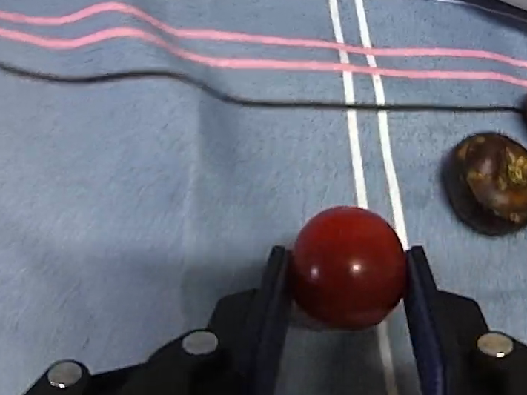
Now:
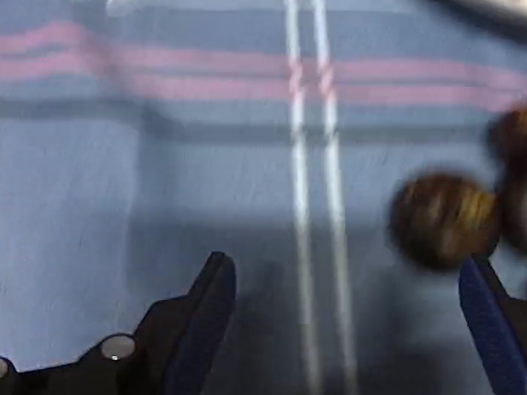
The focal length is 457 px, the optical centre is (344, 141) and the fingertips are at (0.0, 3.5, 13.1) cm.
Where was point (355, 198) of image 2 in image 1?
[406, 166]
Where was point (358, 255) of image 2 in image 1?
[413, 215]
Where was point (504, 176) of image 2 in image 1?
out of view
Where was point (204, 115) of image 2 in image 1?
[258, 91]
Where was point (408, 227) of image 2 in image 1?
[462, 184]
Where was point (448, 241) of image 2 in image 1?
[499, 197]
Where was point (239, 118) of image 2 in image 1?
[292, 94]
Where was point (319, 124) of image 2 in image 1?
[367, 101]
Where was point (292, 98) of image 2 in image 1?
[341, 76]
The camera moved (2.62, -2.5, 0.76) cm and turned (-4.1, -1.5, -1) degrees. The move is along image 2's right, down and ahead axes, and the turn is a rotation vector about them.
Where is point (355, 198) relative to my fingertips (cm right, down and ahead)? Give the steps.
Match in image 1: (406, 166)
Lens distortion: small
With the camera's turn undone = (406, 166) rotated by (4.1, 1.5, 1) degrees = (418, 134)
Parallax in y = 134 - 198 = -64 px
Pixels from centre = 134 - 141 = -7 px
Depth = (focal length * move down - pixels from centre * move ahead) / parallax = (457 * (-2.5) - (-7) * 0.76) / (-64) = (-1142.5 - (-5.32)) / (-64) = -1137.18 / (-64) = 17.8 cm
Right of the camera = (x - centre x) * depth / focal length = (355 - 344) * 17.8 / 457 = 0.4 cm
Down from the camera = (y - centre y) * depth / focal length = (198 - 141) * 17.8 / 457 = 2.2 cm
Offset = (right, down, depth) - fingertips = (0.4, 2.2, 17.8) - (0.0, 3.5, 13.1) = (0.4, -1.3, 4.7) cm
Between the fingers? no
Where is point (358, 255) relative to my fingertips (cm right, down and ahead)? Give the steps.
Match in image 1: (413, 215)
Lens distortion: small
With the camera's turn undone = (413, 215) rotated by (4.1, 1.5, 1) degrees = (424, 183)
Parallax in y = 183 - 255 = -72 px
Pixels from centre = 183 - 141 = 42 px
Depth = (focal length * move down - pixels from centre * move ahead) / parallax = (457 * (-2.5) - 42 * 0.76) / (-72) = (-1142.5 - 31.92) / (-72) = -1174.42 / (-72) = 16.3 cm
Right of the camera = (x - centre x) * depth / focal length = (358 - 344) * 16.3 / 457 = 0.5 cm
Down from the camera = (y - centre y) * depth / focal length = (255 - 141) * 16.3 / 457 = 4.1 cm
Offset = (right, down, depth) - fingertips = (0.5, 4.1, 16.3) - (0.0, 3.5, 13.1) = (0.5, 0.6, 3.2) cm
Between the fingers? no
